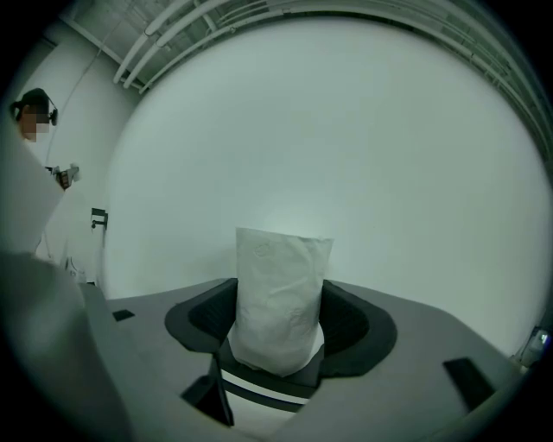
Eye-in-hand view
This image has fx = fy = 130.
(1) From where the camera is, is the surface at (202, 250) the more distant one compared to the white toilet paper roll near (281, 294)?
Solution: yep
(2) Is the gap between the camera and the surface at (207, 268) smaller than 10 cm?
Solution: nope
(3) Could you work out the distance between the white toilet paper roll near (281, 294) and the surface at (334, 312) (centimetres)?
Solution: Roughly 3 cm.
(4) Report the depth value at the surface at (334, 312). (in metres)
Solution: 0.06 m.
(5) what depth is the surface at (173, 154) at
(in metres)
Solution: Around 0.25 m.
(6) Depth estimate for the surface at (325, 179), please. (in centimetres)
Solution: 17 cm, roughly.
